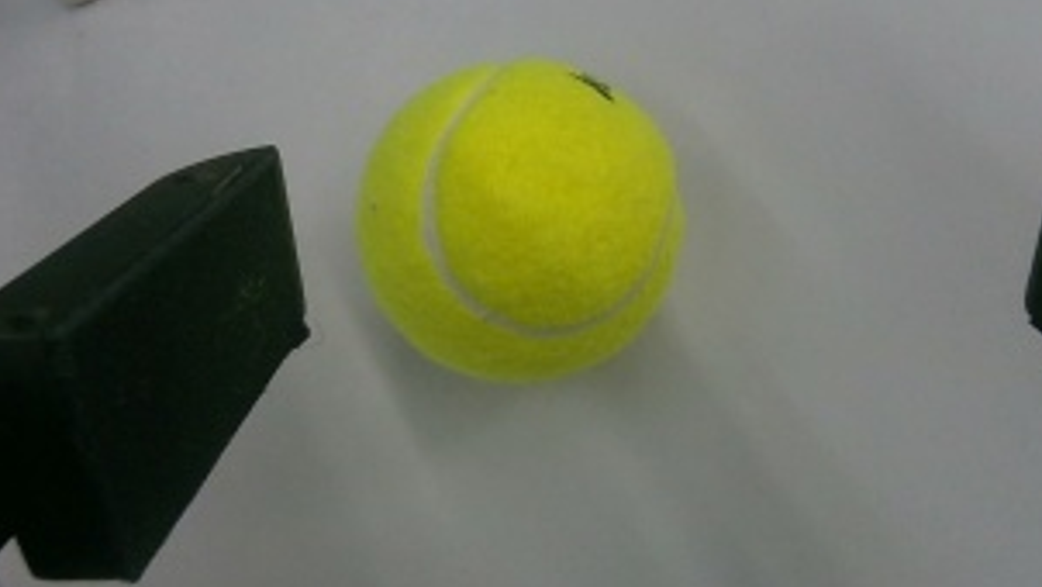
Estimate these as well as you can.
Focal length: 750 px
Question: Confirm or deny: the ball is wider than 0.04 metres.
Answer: Yes

